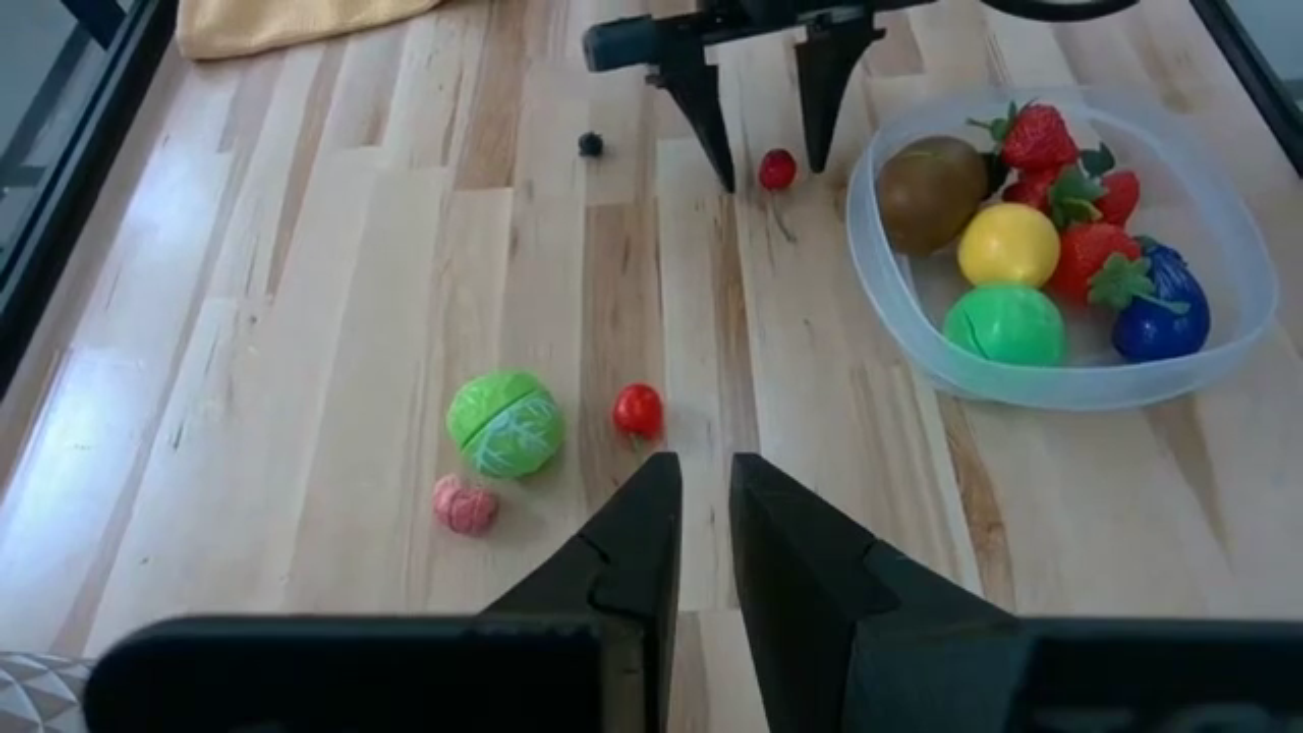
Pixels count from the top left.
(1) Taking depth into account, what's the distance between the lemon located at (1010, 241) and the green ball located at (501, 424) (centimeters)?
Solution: They're about 24.9cm apart.
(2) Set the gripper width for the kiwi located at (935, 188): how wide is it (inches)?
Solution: Just about 2.1in.
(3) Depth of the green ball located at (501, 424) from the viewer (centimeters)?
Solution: Depth: 27.9cm.
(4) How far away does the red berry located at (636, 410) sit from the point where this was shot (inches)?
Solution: That's 11.8in.
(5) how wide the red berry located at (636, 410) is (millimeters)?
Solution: My estimate is 23mm.
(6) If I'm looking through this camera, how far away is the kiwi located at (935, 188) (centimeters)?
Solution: Roughly 31.4cm from the viewpoint.
